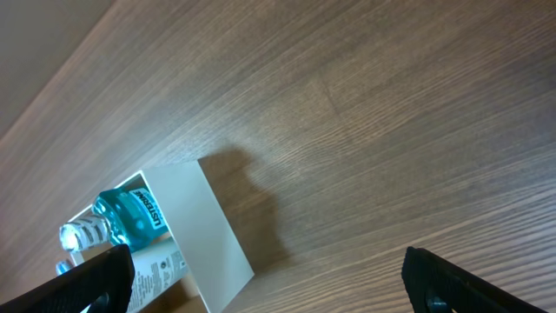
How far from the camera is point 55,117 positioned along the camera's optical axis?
1.732 feet

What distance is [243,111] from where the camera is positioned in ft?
1.244

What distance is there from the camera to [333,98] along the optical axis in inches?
13.14

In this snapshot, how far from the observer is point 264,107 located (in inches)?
14.46

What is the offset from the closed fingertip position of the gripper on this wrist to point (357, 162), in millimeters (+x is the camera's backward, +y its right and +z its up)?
(-236, 96, 27)

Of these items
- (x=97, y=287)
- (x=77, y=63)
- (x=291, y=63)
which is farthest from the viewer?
(x=77, y=63)

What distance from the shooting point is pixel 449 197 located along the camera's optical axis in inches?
11.75

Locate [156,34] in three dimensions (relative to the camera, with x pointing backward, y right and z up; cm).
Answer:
(-42.1, -17.8, 18.2)

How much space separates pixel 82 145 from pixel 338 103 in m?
0.461

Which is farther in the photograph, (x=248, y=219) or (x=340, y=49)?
(x=248, y=219)

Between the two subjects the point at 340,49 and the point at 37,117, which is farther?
the point at 37,117

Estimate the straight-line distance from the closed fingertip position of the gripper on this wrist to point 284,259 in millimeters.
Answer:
302

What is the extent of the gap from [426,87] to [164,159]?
369 millimetres

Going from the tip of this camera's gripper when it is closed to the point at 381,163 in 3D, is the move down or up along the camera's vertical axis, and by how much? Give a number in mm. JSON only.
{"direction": "up", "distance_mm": 25}

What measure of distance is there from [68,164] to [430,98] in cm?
60.5

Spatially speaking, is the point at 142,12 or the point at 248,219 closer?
the point at 248,219

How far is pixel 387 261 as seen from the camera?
32.8 centimetres

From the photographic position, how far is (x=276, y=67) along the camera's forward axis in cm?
35.6

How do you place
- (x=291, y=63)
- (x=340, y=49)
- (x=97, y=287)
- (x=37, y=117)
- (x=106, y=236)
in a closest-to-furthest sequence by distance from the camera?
(x=97, y=287) → (x=106, y=236) → (x=340, y=49) → (x=291, y=63) → (x=37, y=117)

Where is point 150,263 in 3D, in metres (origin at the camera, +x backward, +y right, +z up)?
(-0.300, -0.134, -0.116)

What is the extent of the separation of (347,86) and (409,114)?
0.074m

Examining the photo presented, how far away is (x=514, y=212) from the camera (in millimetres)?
278

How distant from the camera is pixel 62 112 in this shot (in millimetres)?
519

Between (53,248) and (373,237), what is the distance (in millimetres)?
619

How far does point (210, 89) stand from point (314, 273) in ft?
0.934

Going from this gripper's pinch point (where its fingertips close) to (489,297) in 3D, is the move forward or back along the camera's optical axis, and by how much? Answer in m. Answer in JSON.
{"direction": "back", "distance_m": 0.034}

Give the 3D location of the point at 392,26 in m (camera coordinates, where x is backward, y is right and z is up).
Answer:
(-0.304, 0.127, 0.140)
